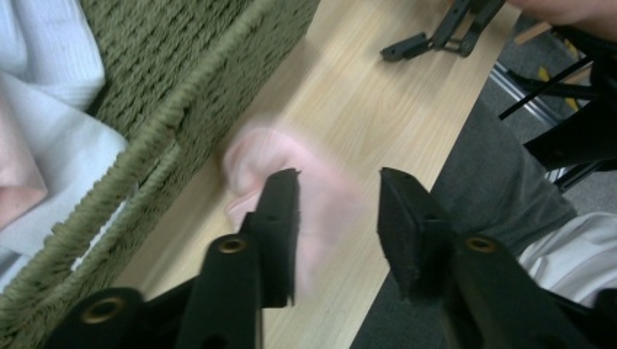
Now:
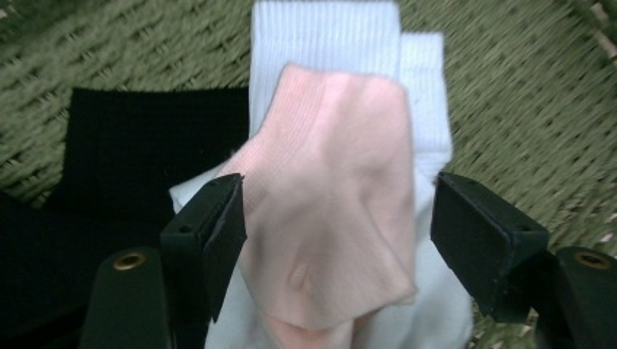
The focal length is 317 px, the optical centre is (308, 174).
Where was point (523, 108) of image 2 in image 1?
[180, 38]
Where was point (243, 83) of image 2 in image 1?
out of view
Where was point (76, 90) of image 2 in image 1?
out of view
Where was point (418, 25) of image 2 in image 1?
out of view
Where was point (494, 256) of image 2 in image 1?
on the gripper
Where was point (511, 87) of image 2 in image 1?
[165, 24]
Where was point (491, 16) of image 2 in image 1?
out of view
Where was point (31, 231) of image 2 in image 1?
out of view
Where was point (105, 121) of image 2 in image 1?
out of view
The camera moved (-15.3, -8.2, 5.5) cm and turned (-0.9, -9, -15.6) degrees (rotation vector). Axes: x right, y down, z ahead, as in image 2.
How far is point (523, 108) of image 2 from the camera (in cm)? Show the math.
Match in image 1: (180, 38)
Lens distortion: small
With the camera's turn undone = (180, 38) rotated by (0.9, 9, 15.6) degrees = (273, 16)
Shift in x = 273 - 523 = -250 px
Pixels from centre = 273 - 308 = -35 px
Depth = (focal length * move right - pixels from centre * move ahead) / shift = (317 * (-15.3) - (-35) * 5.5) / (-250) = (-4850.1 - (-192.5)) / (-250) = -4657.6 / (-250) = 18.6 cm
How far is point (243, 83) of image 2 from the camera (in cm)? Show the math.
Match in image 1: out of view, so can't triangulate
Depth ≈ 15.6 cm
